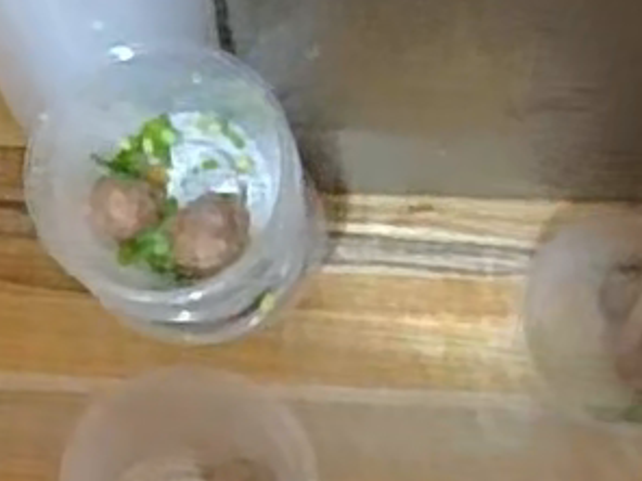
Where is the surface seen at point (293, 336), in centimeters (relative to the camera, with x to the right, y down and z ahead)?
(-1.4, 5.0, 68.2)

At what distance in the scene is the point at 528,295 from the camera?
2.215ft

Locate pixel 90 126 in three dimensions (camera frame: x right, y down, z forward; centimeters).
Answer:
(-10.1, -5.0, 58.2)

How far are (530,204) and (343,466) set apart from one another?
0.180m

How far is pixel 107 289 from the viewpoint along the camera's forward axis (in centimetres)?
58.0

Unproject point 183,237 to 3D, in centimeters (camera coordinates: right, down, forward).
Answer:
(-6.0, -0.1, 57.8)

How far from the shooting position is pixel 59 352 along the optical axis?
2.225ft

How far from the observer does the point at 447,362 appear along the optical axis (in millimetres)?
677

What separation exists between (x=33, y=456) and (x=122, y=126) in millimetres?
176

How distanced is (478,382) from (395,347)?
0.046 metres

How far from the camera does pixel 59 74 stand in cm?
57.3

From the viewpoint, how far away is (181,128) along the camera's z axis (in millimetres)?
603

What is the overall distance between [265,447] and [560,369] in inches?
6.40

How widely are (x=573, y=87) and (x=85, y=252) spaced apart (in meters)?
0.221

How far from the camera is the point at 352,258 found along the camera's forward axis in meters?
0.693

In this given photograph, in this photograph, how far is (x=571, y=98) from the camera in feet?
1.833

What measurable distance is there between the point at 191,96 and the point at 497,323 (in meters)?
0.200

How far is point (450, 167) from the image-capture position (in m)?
0.891
